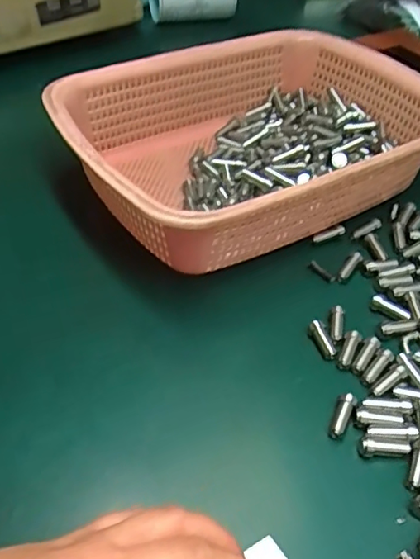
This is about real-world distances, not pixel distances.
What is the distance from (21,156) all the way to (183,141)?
241mm

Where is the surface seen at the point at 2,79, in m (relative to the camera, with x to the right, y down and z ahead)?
(-0.237, -0.227, 0.655)

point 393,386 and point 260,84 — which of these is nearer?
point 393,386

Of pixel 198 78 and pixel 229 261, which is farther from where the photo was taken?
pixel 198 78

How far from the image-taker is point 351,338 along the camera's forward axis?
1.178ft

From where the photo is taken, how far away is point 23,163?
67.5 cm

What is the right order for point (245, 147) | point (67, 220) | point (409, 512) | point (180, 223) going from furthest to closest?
point (245, 147) → point (67, 220) → point (180, 223) → point (409, 512)

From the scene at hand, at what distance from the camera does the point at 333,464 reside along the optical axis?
12.04 inches

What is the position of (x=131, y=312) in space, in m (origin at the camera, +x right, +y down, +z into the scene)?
(-0.055, 0.023, 0.389)

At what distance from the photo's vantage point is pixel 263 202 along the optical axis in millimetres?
354

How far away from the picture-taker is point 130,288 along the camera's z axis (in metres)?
0.40

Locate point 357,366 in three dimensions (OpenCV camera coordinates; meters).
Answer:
(0.091, 0.054, 0.347)

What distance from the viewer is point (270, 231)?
1.294 feet

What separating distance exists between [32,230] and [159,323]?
148mm

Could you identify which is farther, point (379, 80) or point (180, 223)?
point (379, 80)

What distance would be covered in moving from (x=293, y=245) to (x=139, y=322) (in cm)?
13.3

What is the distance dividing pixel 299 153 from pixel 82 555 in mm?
347

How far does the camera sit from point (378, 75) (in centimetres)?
52.2

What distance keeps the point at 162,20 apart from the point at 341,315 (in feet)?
1.76

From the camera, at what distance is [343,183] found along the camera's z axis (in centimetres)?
40.0

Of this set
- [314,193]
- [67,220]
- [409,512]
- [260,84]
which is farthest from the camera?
[260,84]

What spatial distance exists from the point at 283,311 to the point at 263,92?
0.28 metres

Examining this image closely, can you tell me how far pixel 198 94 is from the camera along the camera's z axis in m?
0.53
